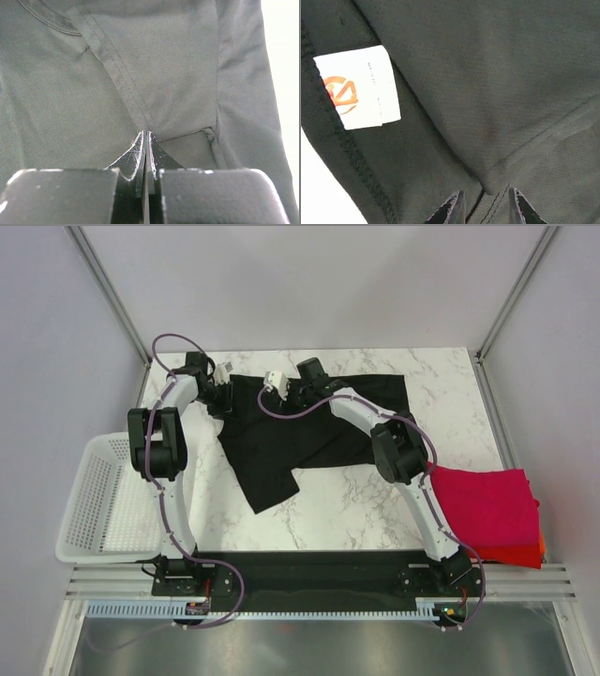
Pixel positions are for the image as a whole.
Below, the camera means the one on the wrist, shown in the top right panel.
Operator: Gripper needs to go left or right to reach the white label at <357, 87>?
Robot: Left.
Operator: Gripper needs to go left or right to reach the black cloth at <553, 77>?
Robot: Right.
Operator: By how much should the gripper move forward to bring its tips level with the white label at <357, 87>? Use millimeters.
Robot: 23 mm.
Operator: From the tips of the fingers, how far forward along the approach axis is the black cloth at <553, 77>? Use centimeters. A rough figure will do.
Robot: 6 cm.
